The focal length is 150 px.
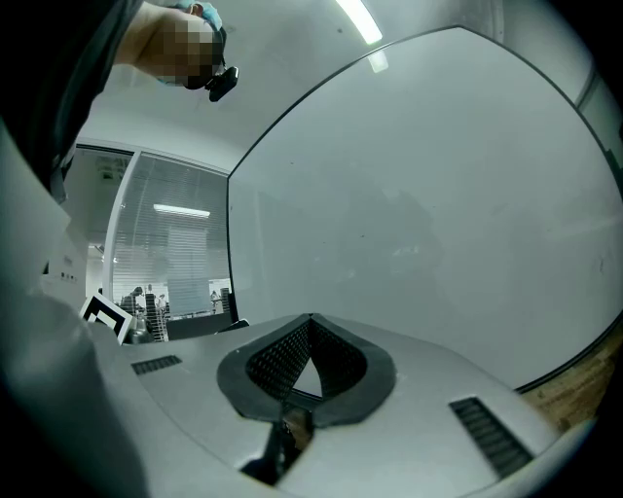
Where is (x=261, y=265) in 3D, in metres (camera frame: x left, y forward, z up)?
(0.145, 0.402, -0.055)

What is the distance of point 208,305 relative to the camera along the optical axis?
904 mm

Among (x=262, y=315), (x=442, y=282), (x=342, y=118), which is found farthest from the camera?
(x=262, y=315)

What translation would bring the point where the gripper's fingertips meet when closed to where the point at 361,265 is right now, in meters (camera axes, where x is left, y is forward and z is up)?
(-0.089, 0.133, 0.020)

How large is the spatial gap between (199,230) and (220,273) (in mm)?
382

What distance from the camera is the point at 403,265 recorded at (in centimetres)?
20.0

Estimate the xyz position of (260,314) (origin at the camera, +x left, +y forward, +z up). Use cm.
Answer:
(15.3, 39.6, -20.3)

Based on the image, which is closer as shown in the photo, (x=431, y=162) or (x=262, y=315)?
(x=431, y=162)

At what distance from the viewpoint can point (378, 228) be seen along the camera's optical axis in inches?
8.89

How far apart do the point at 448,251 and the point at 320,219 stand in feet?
0.74

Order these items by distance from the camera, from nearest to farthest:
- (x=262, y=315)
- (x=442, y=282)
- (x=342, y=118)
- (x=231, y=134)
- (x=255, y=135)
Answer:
1. (x=442, y=282)
2. (x=342, y=118)
3. (x=262, y=315)
4. (x=231, y=134)
5. (x=255, y=135)

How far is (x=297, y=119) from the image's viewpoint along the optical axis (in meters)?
0.36

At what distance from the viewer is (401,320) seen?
0.19 m

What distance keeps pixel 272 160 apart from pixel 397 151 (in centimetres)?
35.1

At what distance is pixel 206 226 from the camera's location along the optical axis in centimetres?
103.0

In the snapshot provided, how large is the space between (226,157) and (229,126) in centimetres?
28.8

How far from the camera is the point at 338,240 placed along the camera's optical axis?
26.7 cm

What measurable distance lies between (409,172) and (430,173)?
0.111 ft

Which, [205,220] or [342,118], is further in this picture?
[205,220]

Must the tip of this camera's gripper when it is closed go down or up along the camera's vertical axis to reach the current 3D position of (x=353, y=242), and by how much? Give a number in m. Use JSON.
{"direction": "up", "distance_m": 0.058}

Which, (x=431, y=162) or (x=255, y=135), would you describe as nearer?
(x=431, y=162)

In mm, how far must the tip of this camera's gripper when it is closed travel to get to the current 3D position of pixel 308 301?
204

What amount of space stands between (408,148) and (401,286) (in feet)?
0.75

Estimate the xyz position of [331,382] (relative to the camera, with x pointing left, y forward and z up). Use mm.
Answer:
(-12, 75, -89)

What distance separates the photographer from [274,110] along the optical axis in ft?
3.35

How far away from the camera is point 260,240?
412 millimetres

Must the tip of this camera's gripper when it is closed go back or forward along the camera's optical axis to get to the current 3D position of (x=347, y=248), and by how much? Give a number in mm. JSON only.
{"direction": "forward", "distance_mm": 150}
